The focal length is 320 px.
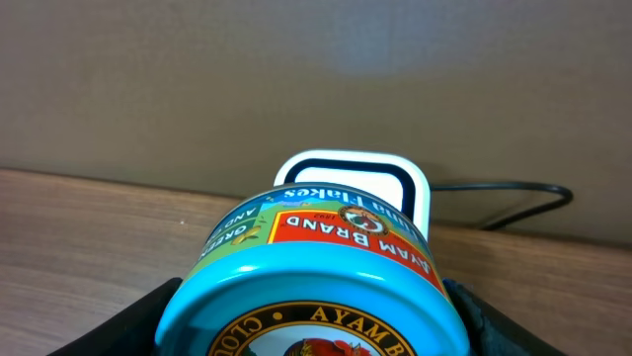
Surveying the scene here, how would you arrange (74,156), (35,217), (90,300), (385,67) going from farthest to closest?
1. (74,156)
2. (35,217)
3. (90,300)
4. (385,67)

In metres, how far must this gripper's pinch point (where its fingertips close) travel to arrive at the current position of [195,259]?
0.200

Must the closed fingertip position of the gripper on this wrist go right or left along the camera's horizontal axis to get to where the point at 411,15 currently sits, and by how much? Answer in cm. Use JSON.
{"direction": "right", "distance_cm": 4.8}

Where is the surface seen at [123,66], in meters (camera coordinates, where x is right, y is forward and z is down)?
(-0.140, 0.235, -0.082)

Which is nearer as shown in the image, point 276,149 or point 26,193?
point 276,149

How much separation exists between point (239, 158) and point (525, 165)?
21.2 centimetres

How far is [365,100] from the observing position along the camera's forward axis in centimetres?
19.9

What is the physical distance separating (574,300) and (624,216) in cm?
6.5

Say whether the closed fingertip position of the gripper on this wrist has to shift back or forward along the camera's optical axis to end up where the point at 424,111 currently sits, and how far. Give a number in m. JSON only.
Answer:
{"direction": "forward", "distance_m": 0.098}

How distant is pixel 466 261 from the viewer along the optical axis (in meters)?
0.229

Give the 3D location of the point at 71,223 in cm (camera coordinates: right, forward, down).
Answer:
(-24.1, 31.6, 4.7)

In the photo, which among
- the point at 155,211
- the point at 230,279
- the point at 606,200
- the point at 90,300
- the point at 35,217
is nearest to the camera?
the point at 230,279

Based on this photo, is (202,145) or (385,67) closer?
(385,67)

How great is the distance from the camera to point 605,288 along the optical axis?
0.203 m

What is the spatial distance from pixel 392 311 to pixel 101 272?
29.2cm

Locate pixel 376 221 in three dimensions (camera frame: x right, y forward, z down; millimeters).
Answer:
(16, 78, 11)

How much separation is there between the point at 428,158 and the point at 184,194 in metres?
0.232

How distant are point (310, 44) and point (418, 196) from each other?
0.104 m

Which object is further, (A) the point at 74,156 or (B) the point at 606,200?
(A) the point at 74,156

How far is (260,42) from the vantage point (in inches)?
7.48

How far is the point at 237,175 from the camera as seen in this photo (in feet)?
0.963

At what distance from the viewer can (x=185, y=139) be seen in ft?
0.912

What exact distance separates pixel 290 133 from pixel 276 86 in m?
0.039

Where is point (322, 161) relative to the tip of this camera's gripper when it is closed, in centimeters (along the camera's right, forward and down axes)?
(0.6, 9.9, -4.4)

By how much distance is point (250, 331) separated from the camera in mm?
69

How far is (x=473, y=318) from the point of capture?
7.3 centimetres

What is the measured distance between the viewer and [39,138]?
0.349m
